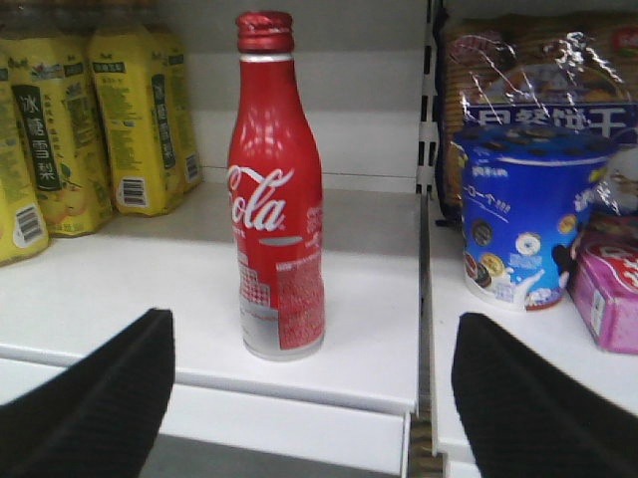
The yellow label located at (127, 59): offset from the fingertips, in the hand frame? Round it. left by 7 in / up by 2 in / forward by 15 in
